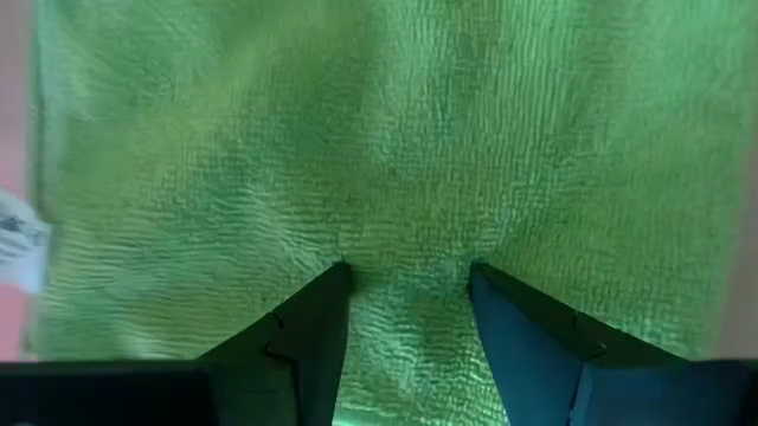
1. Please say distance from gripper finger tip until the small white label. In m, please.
0.129
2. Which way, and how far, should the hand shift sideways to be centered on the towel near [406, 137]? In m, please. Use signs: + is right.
-0.003
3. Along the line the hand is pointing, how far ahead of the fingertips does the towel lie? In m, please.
0.012
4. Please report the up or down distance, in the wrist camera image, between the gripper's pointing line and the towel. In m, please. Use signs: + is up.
0.039
